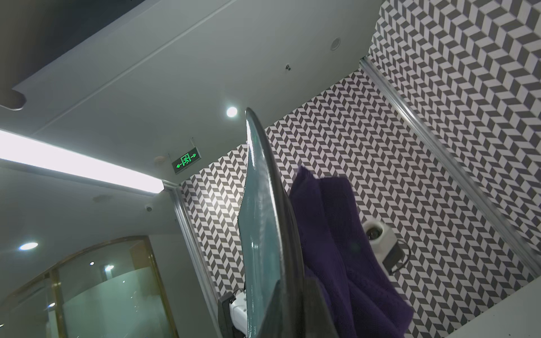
Q1. Checking: how far is pixel 297,116 from pixel 476,107?
a) 56.1 cm b) 35.6 cm
A1. a

Q2. How far is pixel 297,116 from me, looking through this camera?
a) 83.7 cm b) 53.4 cm c) 34.1 cm
A2. a

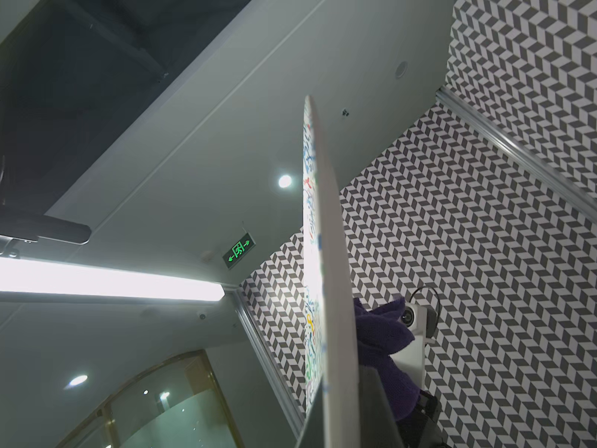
Q3. Checking: how far is pixel 130,423 from pixel 488,257?
a) 209.8 cm b) 351.7 cm c) 125.2 cm d) 589.5 cm
A3. b

Q4. How far is pixel 251,340 from me, looking through this camera?
a) 125.5 cm b) 184.0 cm c) 85.6 cm
A4. c

